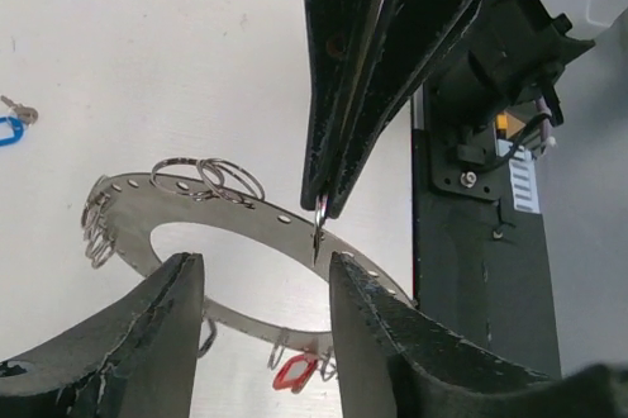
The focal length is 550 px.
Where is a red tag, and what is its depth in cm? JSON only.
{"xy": [295, 374], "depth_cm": 39.3}
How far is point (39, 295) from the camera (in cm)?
37.0
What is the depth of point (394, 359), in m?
0.078
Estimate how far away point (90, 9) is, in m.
0.468
